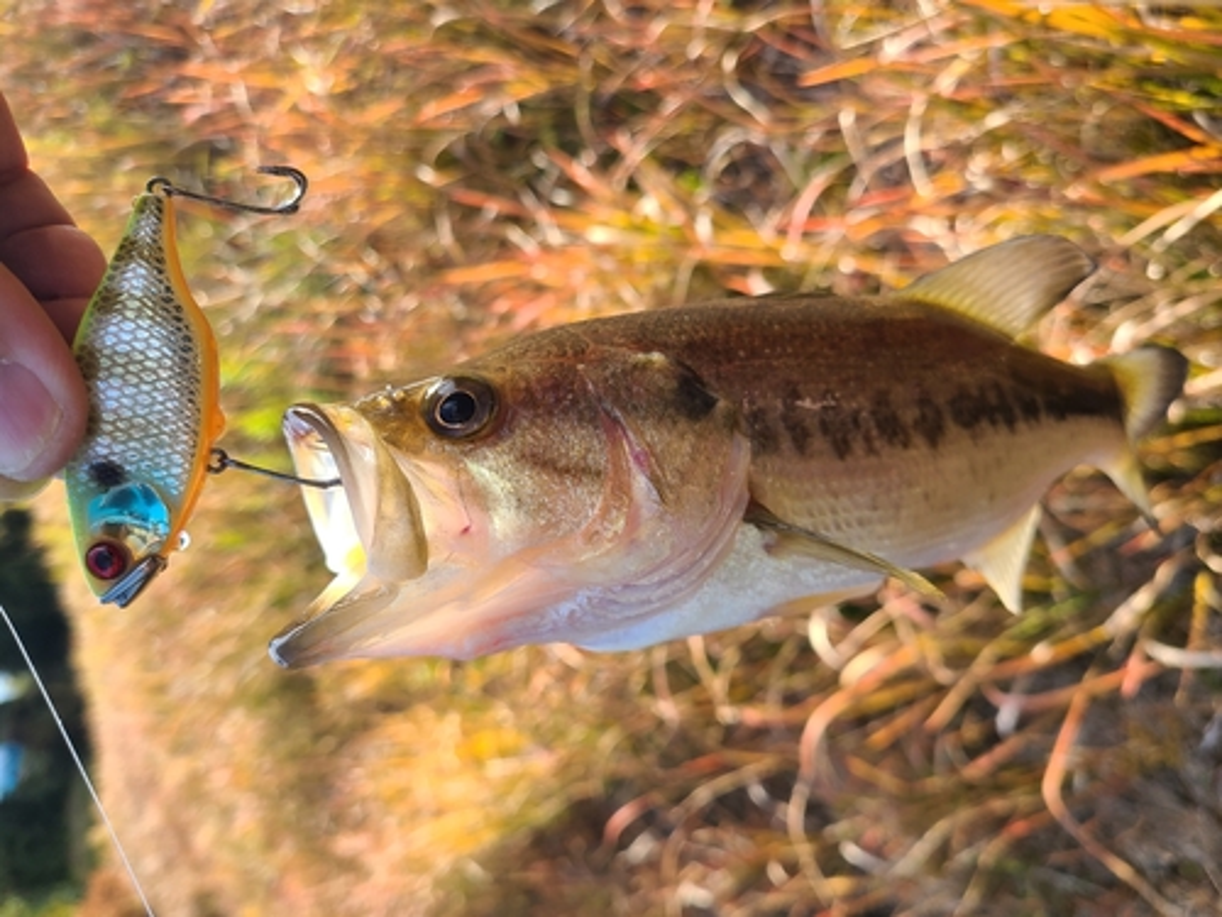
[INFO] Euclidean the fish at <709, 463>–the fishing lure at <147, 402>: 9 cm
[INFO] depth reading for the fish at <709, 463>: 23 cm
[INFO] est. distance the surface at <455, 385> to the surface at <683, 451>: 4 cm
